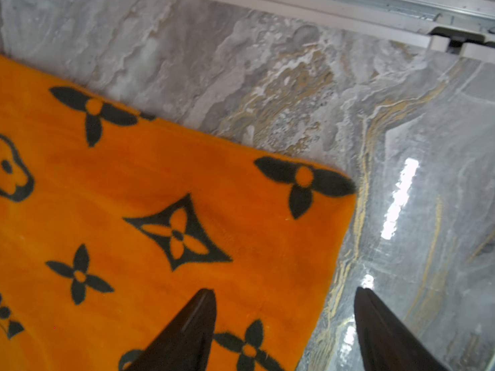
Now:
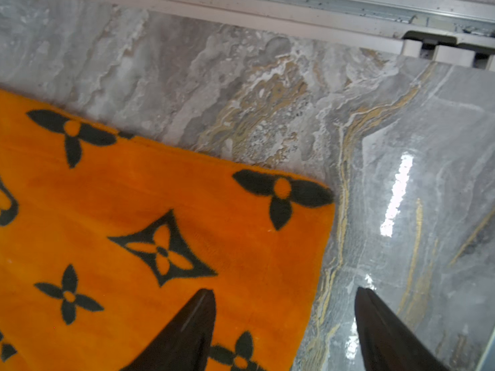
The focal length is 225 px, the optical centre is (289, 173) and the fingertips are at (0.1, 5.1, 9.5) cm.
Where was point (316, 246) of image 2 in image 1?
[334, 237]
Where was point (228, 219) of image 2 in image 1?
[246, 205]
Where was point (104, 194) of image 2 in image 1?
[122, 174]
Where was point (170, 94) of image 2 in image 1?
[193, 77]
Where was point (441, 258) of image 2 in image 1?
[458, 255]
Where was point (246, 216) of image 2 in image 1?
[265, 203]
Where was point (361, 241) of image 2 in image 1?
[378, 234]
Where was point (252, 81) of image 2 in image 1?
[278, 69]
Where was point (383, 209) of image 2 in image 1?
[402, 204]
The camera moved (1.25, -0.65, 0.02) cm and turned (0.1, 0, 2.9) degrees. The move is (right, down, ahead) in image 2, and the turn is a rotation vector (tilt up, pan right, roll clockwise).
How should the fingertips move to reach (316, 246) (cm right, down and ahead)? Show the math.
Match in image 1: (334, 237)
Lens distortion: small
Corrected for the turn = (334, 237) rotated by (-0.1, 0, -2.9) degrees = (337, 235)
Parallax in x = 337 − 316 = 21 px
Pixels from centre = 337 − 289 = 48 px
Depth = (focal length × move right − pixels from centre × move ahead) / parallax = (225 × 1.25 − 48 × 0.02) / 21 = (281.25 − 0.96) / 21 = 280.29 / 21 = 13.3 cm
Right of the camera ≈ 1.6 cm
Down from the camera ≈ 4.1 cm
Offset = (right, down, depth) − fingertips = (1.6, 4.1, 13.3) − (0.1, 5.1, 9.5) = (1.5, -1.0, 3.8) cm
Would closing now pinch that exact spot? no
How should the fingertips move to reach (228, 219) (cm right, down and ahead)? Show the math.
Match in image 1: (246, 205)
Lens distortion: small
Corrected for the turn = (246, 205) rotated by (-0.1, 0, -2.9) degrees = (248, 208)
Parallax in x = 248 − 228 = 20 px
Pixels from centre = 248 − 289 = -41 px
Depth = (focal length × move right − pixels from centre × move ahead) / parallax = (225 × 1.25 − (-41) × 0.02) / 20 = (281.25 − (-0.82)) / 20 = 282.07 / 20 = 14.1 cm
Right of the camera ≈ -3.8 cm
Down from the camera ≈ 2.7 cm
Offset = (right, down, depth) − fingertips = (-3.8, 2.7, 14.1) − (0.1, 5.1, 9.5) = (-3.9, -2.4, 4.6) cm
Would closing now pinch that exact spot? no
